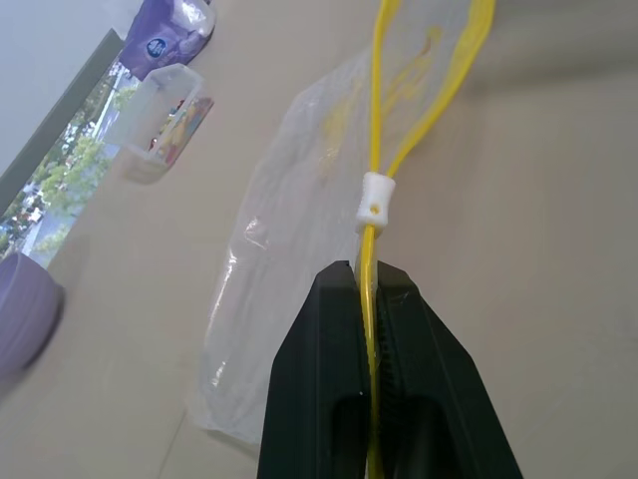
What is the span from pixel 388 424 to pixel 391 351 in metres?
0.01

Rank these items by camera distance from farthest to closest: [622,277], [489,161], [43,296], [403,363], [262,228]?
[43,296] → [262,228] → [489,161] → [622,277] → [403,363]

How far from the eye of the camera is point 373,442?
6.5cm

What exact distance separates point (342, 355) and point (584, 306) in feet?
0.27

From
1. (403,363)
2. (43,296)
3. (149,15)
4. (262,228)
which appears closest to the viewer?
(403,363)

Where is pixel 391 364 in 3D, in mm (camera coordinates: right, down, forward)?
(12, 19, 62)

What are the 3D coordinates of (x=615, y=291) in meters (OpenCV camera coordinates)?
(0.081, 0.013, 0.105)

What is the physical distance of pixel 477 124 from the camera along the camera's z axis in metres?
0.15

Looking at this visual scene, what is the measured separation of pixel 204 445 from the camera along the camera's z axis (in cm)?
15.9

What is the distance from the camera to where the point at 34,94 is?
568mm

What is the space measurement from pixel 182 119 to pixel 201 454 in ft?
0.96

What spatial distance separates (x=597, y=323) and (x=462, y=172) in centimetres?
7.0

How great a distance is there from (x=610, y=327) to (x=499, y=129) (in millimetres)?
82

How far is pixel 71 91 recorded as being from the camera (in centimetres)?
59.6

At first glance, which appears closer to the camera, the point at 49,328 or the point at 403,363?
the point at 403,363

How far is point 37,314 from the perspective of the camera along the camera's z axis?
0.31m

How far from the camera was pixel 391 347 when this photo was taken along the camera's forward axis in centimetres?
6.4

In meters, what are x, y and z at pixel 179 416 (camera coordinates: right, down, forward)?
(-0.062, 0.078, 0.175)

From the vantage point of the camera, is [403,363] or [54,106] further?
[54,106]

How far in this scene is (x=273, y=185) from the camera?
21.4 cm

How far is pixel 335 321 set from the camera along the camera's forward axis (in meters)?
0.07

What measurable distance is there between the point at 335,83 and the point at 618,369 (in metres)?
0.18
